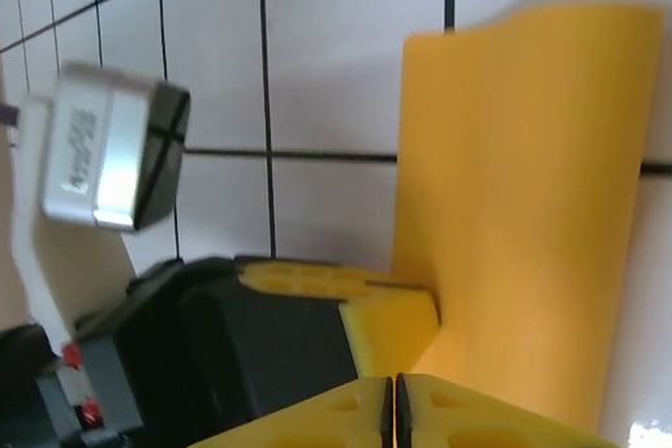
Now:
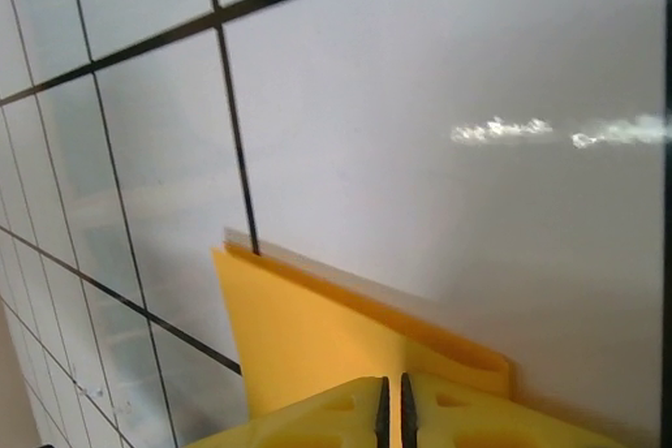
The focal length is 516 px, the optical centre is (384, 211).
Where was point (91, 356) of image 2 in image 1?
[162, 240]
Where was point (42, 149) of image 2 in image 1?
[150, 31]
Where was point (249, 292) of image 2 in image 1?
[433, 66]
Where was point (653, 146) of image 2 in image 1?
out of view
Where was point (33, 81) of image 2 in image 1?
out of view
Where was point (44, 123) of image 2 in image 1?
[164, 0]
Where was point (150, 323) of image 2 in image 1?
[271, 163]
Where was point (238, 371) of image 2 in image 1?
[393, 162]
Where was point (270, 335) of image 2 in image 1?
[451, 100]
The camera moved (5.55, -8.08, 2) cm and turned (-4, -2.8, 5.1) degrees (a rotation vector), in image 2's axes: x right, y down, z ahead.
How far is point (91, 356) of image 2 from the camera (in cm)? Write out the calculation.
Match in image 1: (162, 240)
Lens distortion: small
Corrected for the turn = (162, 240) rotated by (4, 2.8, -5.1) degrees = (194, 222)
Disparity in y = 222 - 356 = -134 px
Pixels from centre = 222 - 211 = 11 px
Depth = (focal length * move down - pixels from centre * move ahead) / disparity = (516 * (-8.08) - 11 * 2) / (-134) = (-4169.28 - 22) / (-134) = -4191.28 / (-134) = 31.3 cm
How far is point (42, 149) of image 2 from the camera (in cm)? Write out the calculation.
Match in image 1: (150, 31)
Lens distortion: small
Corrected for the turn = (150, 31) rotated by (4, 2.8, -5.1) degrees = (158, 15)
Disparity in y = 15 - 149 = -134 px
Pixels from centre = 15 - 211 = -196 px
Depth = (focal length * move down - pixels from centre * move ahead) / disparity = (516 * (-8.08) - (-196) * 2) / (-134) = (-4169.28 - (-392)) / (-134) = -3777.28 / (-134) = 28.2 cm
